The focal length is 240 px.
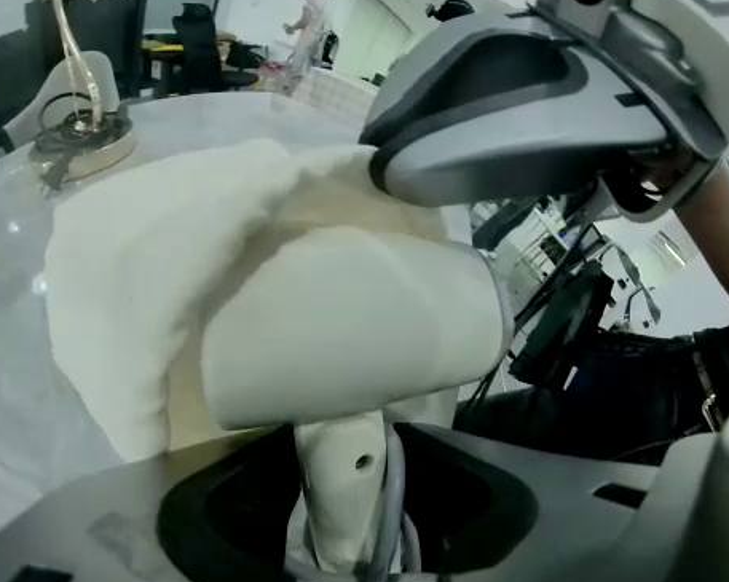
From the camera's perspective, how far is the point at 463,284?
0.081m

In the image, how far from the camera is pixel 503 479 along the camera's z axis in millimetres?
45

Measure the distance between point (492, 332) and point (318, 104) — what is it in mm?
1672

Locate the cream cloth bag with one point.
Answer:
[128,283]

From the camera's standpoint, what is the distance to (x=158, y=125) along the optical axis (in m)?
0.264

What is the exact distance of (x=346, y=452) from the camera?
70mm

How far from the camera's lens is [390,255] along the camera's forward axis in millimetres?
71

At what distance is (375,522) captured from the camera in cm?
6.7

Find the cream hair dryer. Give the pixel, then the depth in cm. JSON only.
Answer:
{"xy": [353, 332], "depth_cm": 6.3}

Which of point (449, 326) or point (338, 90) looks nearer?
point (449, 326)

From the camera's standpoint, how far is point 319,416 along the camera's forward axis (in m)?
0.065

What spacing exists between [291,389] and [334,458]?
33mm

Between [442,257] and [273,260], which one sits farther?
[442,257]

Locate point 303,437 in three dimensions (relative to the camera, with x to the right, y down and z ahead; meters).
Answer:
(-0.019, 0.047, 0.067)

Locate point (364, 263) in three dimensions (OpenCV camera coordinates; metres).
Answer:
(0.000, -0.008, 0.068)

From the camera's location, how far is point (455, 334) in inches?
3.04

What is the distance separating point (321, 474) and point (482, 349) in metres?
0.072

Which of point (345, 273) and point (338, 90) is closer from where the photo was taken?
point (345, 273)
